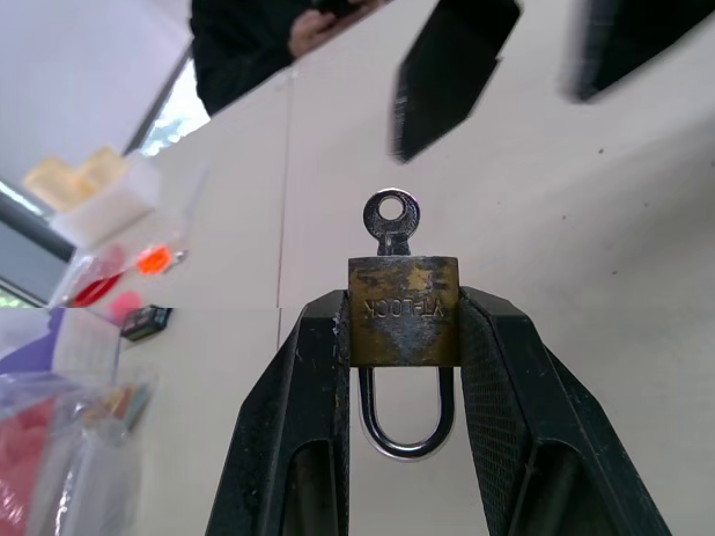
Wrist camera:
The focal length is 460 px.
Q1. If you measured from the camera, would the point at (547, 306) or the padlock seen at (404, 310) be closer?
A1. padlock seen at (404, 310)

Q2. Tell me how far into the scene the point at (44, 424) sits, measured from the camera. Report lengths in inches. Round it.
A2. 12

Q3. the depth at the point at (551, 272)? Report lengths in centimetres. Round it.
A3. 23

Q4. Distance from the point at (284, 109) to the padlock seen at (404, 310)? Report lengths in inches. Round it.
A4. 20

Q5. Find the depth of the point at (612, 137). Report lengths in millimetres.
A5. 265

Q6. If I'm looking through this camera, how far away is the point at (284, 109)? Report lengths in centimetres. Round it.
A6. 56

